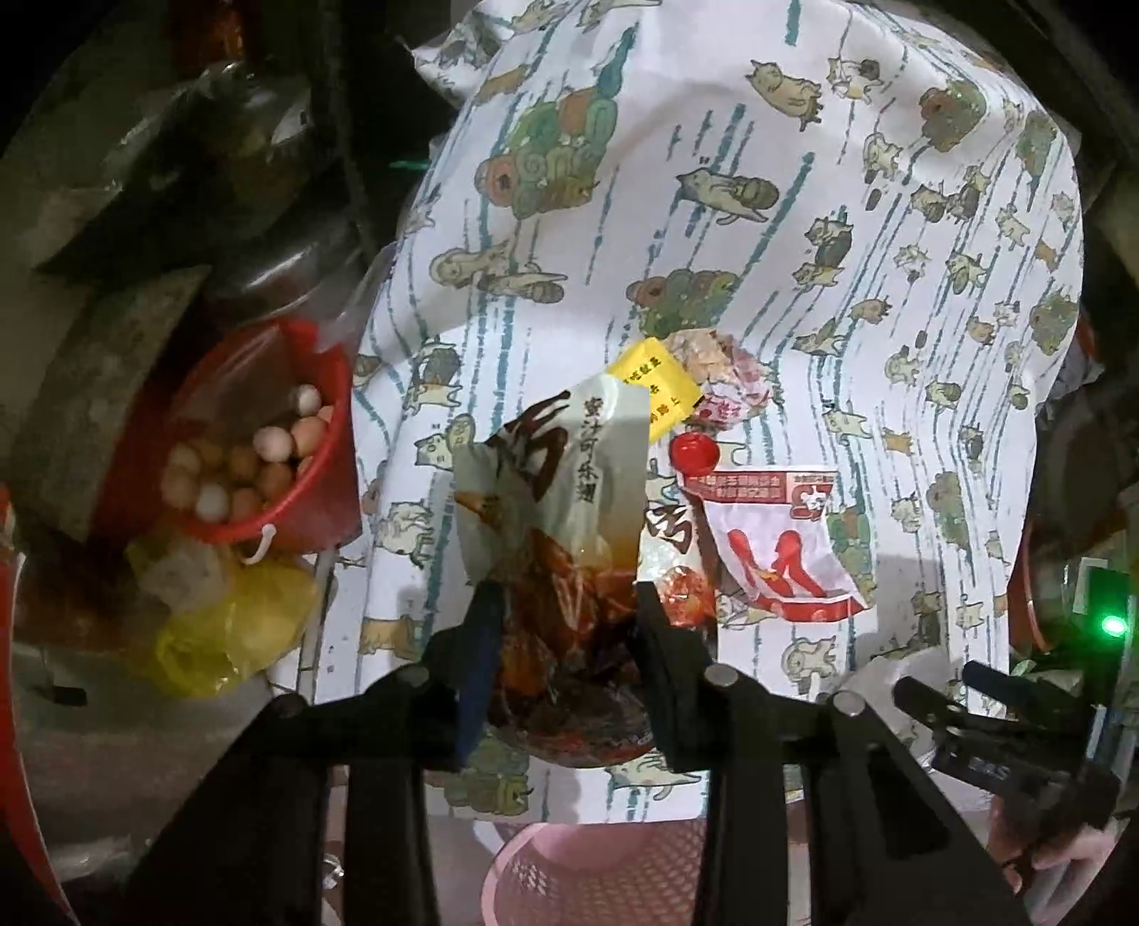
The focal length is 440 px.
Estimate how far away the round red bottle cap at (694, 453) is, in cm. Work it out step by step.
Physical size ≈ 2.7 cm
Edges: (694, 432), (694, 476)
Size in the image = 476 - 432 = 44 px
Depth = focal length × physical size / size in the image = 440 × 2.7 / 44 = 27.0 cm
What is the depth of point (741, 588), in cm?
23.6
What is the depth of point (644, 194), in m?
0.182
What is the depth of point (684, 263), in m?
0.222
